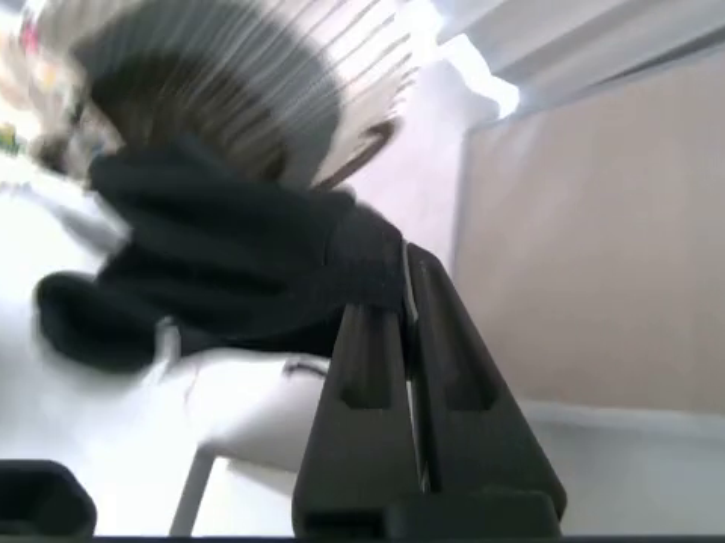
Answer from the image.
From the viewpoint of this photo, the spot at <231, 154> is 91.1 centimeters away.
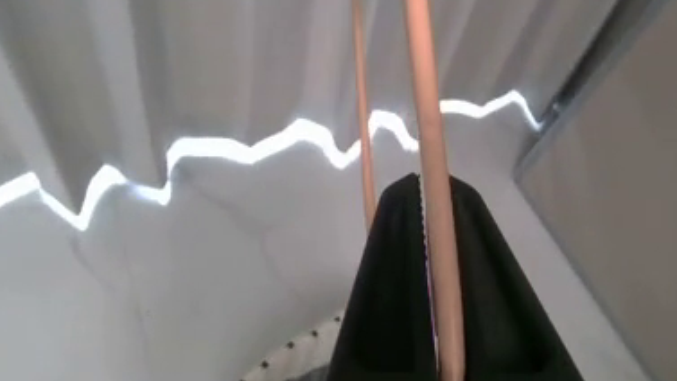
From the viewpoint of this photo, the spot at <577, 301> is 126.8 centimeters away.
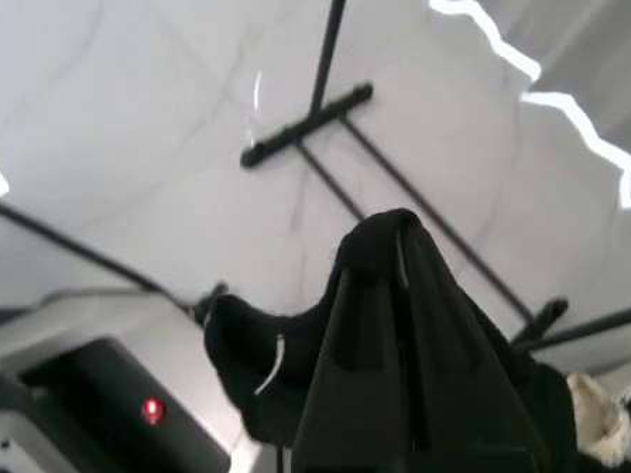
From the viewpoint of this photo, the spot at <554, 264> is 112.9 centimeters away.
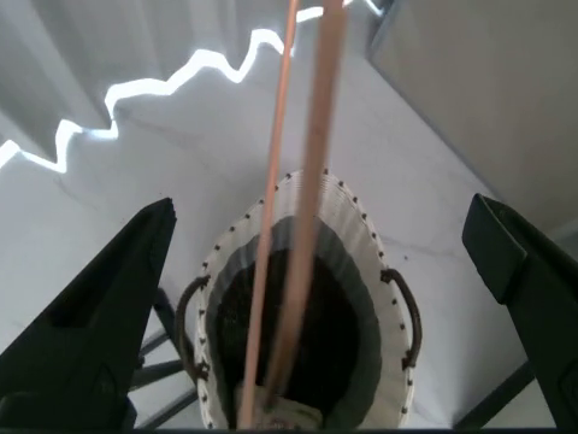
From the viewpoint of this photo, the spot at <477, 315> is 108.7 centimeters away.
